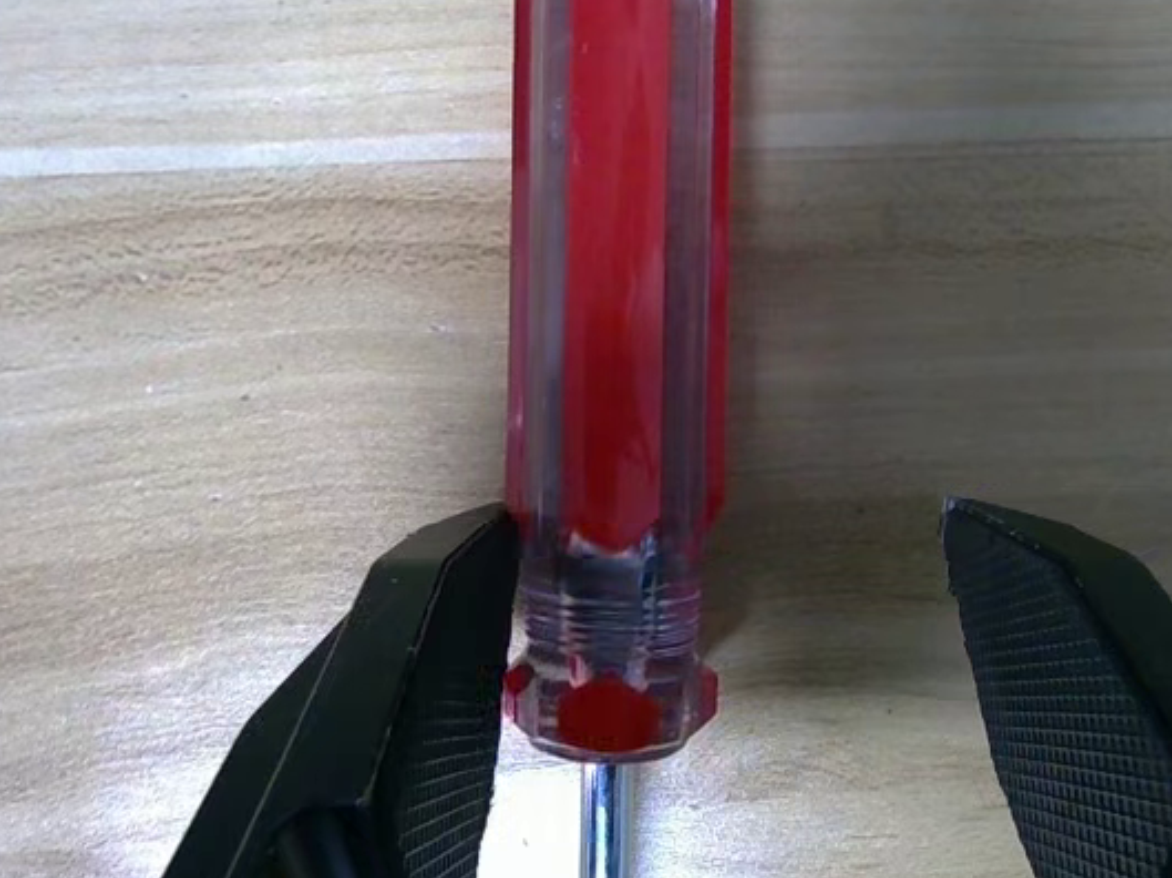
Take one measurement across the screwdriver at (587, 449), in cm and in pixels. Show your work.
True size: about 2.6 cm
Edge pixels: (508, 448), (723, 451)
Size in the image = sqrt((723 - 508)^2 + (451 - 448)^2) = 215 px
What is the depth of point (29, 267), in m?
0.108
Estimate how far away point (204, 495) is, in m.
0.108
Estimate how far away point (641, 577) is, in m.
0.100
